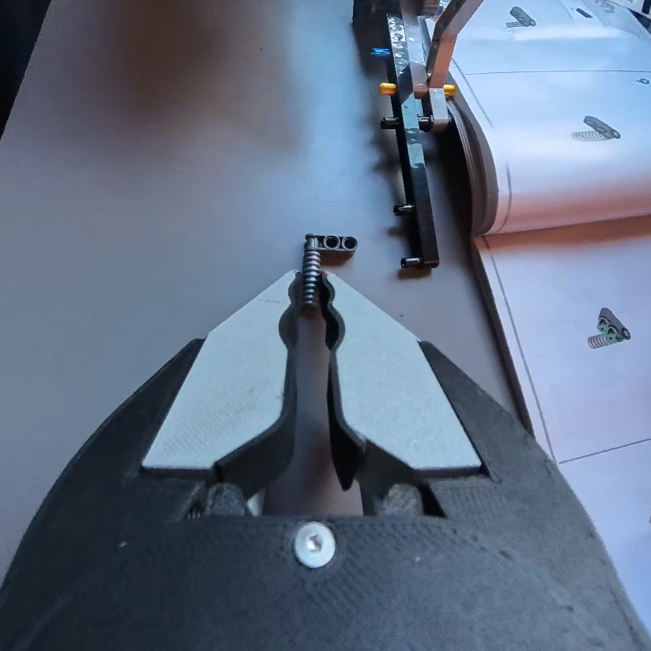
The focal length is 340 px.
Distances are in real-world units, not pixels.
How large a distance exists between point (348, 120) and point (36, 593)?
0.194 metres

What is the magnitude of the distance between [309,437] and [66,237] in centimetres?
13.6

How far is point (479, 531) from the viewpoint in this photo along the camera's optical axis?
5.8cm

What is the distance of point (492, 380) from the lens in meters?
0.155

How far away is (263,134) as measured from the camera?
0.164 m

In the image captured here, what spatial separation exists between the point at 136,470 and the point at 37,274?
0.416 ft

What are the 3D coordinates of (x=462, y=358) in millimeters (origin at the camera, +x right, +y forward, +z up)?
(60, 155, -14)

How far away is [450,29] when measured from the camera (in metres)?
0.139

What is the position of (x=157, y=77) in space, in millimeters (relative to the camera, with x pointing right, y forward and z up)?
(-85, 163, 126)

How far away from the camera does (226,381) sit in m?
0.082

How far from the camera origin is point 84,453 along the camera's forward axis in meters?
0.066

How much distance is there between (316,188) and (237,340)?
9.9 centimetres

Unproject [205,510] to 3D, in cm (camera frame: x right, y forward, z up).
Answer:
(-2.1, 6.2, -3.2)

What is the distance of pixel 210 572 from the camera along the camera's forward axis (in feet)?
0.158

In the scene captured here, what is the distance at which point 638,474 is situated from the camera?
0.498ft

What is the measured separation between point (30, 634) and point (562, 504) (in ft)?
0.259

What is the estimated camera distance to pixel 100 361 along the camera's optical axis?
0.452ft

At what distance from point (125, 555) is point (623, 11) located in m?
0.331
